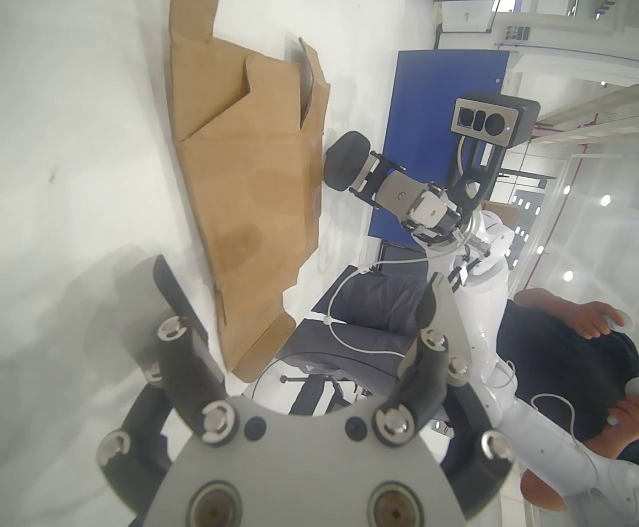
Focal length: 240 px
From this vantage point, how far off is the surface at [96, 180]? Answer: Roughly 0.079 m.
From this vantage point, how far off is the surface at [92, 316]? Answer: Roughly 0.088 m.
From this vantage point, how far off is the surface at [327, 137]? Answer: Roughly 0.233 m.
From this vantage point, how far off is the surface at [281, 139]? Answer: Roughly 0.136 m.
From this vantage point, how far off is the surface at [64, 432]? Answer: Roughly 0.084 m.
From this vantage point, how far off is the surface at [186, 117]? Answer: Roughly 0.096 m.
